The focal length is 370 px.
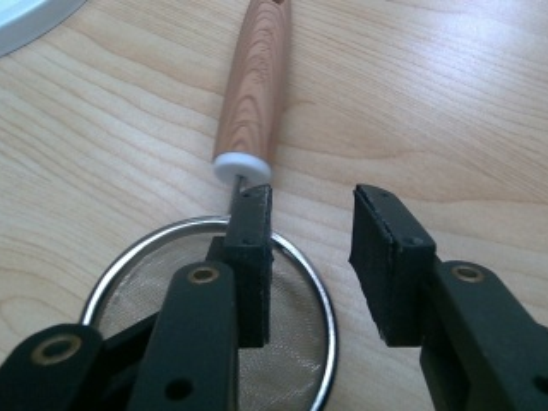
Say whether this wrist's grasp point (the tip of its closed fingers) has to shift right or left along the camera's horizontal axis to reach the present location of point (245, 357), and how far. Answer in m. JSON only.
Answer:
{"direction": "left", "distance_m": 0.024}

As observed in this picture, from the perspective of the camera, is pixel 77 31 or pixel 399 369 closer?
pixel 399 369

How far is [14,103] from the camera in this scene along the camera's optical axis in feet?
0.545

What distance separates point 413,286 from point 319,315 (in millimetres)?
60

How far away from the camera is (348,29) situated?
186mm

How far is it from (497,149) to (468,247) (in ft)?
0.164

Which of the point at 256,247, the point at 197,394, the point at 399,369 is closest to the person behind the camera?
the point at 197,394

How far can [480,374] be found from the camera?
0.052 meters

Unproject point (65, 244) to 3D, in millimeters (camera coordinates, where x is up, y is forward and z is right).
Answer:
(-14, 140, -76)

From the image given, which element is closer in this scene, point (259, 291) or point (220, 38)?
point (259, 291)

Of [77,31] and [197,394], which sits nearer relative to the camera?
[197,394]

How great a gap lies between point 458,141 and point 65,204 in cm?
16.4

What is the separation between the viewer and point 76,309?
0.128 meters

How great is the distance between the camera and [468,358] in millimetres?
55

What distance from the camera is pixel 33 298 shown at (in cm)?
13.2

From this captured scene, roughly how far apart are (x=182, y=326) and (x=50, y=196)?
4.61 inches

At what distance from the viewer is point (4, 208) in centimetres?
14.6

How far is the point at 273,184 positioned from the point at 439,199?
68mm

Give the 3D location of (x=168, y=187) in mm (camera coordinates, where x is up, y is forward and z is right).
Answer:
(7, 150, -42)

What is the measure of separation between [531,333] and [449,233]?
93 mm

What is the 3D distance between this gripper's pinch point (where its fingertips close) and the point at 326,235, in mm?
31

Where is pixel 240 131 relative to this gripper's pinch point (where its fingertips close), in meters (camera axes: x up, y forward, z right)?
(0.033, 0.024, -0.026)

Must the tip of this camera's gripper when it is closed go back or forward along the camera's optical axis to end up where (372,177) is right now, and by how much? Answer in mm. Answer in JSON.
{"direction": "forward", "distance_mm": 41}

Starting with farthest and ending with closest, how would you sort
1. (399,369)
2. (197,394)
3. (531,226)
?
(531,226), (399,369), (197,394)

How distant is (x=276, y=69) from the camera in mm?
157

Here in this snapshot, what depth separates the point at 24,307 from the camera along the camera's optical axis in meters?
0.131

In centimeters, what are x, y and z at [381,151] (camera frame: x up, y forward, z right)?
(2.3, 15.7, 4.6)
